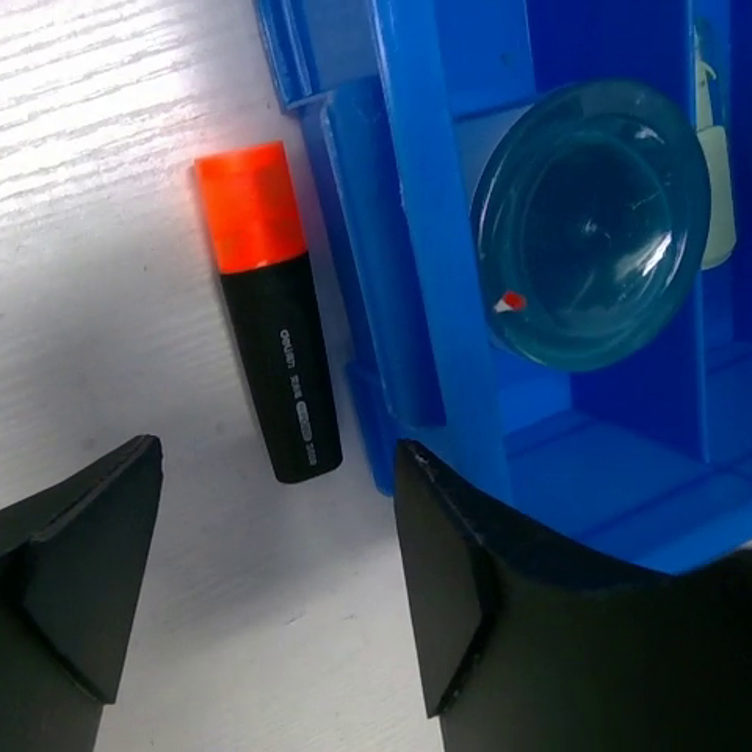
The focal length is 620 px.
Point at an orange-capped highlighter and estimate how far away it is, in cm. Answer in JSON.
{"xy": [248, 191], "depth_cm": 16.9}
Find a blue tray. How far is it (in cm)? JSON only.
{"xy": [661, 458], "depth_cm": 19.2}
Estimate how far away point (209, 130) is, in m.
0.176
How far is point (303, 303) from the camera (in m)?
0.183
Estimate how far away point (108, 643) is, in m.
0.111
